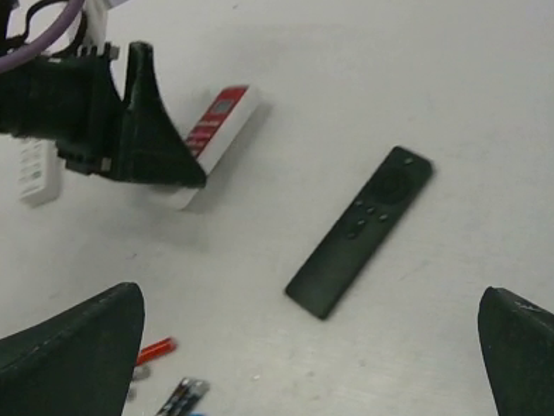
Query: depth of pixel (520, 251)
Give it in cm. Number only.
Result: 37.3
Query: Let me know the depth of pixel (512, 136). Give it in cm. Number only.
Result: 41.5
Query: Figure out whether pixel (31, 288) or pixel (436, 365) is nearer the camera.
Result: pixel (436, 365)
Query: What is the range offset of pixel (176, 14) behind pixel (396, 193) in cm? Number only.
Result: 20.0
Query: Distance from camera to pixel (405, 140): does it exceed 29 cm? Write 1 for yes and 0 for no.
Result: 1
